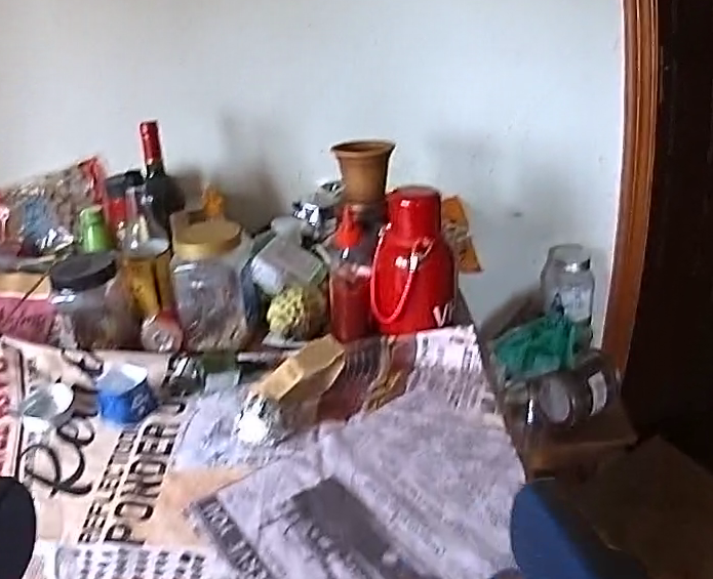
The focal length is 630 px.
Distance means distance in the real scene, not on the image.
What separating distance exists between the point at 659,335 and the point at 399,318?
1624 millimetres

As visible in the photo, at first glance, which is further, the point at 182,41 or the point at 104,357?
the point at 182,41

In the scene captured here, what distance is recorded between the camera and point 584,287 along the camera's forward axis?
105.7 centimetres

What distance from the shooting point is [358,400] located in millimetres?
702

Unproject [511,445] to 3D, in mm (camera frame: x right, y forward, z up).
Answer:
(159, 615, -155)

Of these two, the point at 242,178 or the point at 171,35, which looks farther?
the point at 242,178

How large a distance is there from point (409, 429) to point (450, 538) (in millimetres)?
157

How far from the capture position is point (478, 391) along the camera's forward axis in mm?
703

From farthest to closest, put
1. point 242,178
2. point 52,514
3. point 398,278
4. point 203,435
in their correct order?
point 242,178 > point 398,278 > point 203,435 > point 52,514

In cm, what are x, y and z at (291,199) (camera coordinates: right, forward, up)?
(-10.7, 105.5, 15.2)

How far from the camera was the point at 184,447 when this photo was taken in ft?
2.084

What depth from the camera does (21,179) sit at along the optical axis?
3.267 feet

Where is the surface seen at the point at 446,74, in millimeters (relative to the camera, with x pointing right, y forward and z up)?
(152, 974, 345)

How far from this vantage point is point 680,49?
1712mm

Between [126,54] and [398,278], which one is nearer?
[398,278]

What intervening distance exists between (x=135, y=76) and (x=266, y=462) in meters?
0.674

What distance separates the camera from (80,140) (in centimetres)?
98.3

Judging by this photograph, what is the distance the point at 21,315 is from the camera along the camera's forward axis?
2.606 feet

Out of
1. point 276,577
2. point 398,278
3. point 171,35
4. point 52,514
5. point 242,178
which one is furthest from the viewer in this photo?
point 242,178

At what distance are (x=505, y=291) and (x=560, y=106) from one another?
13.88 inches

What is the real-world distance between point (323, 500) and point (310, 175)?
2.013 ft

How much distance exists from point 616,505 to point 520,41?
734 mm

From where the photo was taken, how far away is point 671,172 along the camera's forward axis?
74.83 inches
